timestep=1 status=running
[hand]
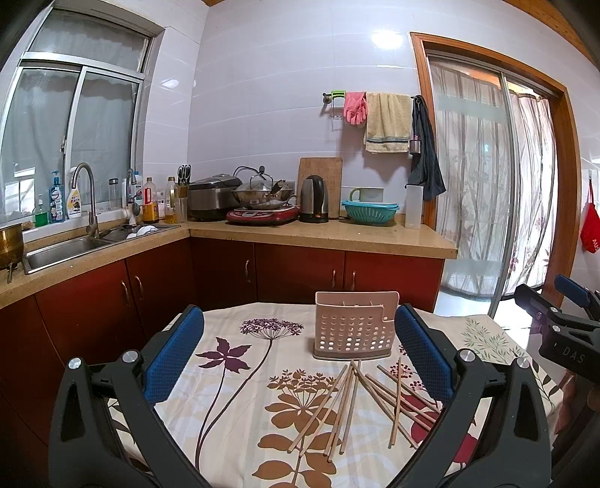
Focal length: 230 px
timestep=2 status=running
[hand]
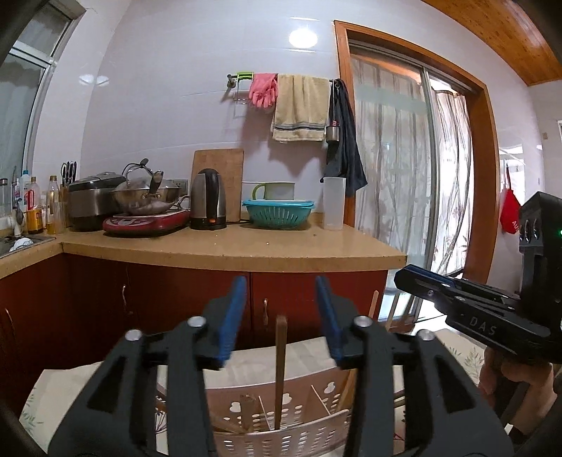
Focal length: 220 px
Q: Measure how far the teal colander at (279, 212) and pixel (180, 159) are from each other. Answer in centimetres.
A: Roughly 61.7 centimetres
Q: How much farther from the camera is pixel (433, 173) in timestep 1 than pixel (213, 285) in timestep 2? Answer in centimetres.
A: 51.9 centimetres
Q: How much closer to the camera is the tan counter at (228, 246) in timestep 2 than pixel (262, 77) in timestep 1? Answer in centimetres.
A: 70.8 centimetres
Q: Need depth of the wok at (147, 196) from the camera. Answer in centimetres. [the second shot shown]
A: Roughly 62.6 centimetres
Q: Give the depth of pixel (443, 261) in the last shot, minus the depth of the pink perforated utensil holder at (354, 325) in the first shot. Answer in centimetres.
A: 97.8 centimetres
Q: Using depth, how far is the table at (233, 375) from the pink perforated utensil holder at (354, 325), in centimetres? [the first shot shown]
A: Roughly 27.1 centimetres
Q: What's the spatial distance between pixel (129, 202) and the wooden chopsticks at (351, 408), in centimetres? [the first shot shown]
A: Roughly 140.4 centimetres
